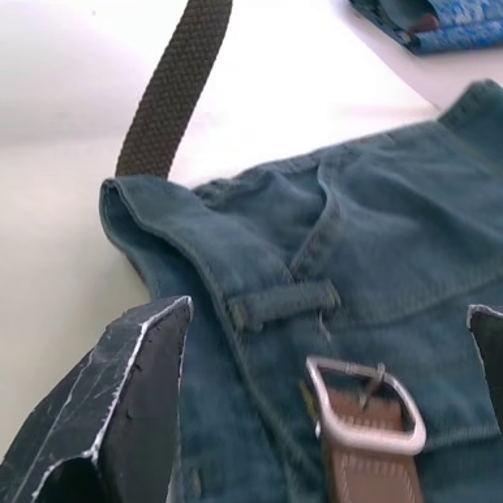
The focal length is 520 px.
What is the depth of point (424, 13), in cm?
54.3
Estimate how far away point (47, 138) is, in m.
0.348
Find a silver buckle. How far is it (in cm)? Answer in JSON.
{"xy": [405, 443], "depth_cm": 17.0}
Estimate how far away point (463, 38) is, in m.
0.510
